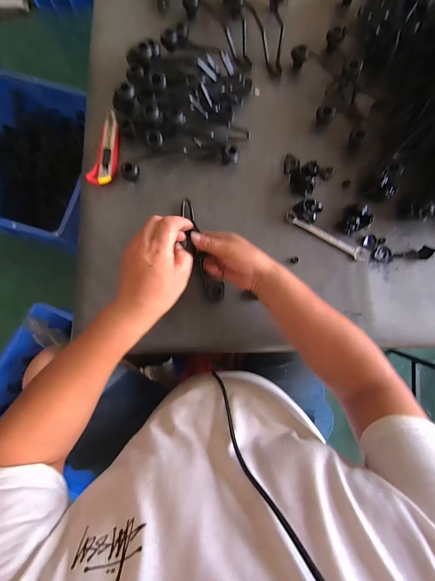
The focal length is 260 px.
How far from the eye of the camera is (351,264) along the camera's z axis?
0.49 m

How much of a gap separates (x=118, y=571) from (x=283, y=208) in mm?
516

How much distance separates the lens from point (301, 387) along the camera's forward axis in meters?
0.54

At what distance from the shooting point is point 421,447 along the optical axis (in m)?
0.26

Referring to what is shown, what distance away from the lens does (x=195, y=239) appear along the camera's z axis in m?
0.41

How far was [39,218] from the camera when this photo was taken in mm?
1087

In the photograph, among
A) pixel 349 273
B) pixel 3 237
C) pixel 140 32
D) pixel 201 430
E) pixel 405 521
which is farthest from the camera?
pixel 3 237

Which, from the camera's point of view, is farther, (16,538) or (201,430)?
(201,430)

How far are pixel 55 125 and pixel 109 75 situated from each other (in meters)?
0.74

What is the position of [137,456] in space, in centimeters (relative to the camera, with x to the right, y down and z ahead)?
(-9.3, 19.3, 29.9)

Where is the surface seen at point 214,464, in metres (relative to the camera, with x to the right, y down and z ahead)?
(-0.003, 0.189, 0.278)

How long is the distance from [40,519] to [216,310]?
0.34 metres

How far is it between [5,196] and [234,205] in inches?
41.49

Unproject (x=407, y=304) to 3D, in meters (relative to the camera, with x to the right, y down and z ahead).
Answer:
(0.359, 0.026, 0.486)

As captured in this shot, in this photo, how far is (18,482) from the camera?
26.0 centimetres

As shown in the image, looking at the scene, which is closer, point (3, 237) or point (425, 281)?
point (425, 281)

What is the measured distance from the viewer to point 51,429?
29.1cm

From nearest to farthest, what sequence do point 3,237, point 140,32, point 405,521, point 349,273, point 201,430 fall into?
point 405,521 → point 201,430 → point 349,273 → point 140,32 → point 3,237

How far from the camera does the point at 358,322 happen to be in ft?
1.53

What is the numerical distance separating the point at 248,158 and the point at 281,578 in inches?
22.31

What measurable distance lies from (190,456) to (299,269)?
34.9 cm

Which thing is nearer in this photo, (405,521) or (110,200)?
(405,521)

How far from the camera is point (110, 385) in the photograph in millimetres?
503
